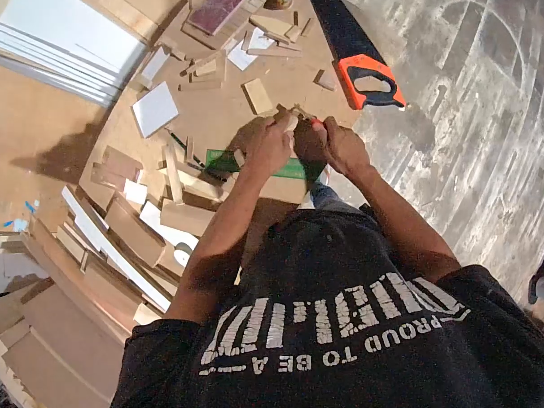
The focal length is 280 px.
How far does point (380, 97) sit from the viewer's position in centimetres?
55.7

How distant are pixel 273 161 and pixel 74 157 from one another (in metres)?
1.053

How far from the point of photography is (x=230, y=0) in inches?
20.42

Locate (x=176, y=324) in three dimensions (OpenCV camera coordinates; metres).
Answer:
(-0.109, 0.138, 0.280)

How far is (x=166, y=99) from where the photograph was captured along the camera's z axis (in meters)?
0.549

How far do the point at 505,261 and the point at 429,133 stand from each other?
1.213 meters

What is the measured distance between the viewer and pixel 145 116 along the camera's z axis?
0.565 metres

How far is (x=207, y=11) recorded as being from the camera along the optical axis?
0.529 metres

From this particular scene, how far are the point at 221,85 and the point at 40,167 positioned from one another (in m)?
1.001

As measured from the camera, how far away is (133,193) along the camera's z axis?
2.076 ft

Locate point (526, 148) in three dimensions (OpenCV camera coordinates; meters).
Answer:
(1.817, -0.359, 1.312)

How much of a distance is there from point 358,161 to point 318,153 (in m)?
0.089

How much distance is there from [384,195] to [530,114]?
2.063 metres

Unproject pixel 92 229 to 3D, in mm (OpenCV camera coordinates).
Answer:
(-493, 79, 639)

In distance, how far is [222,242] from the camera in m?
0.411

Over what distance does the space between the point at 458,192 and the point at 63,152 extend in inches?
83.78

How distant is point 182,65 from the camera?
1.870 ft

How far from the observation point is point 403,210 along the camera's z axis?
422 mm
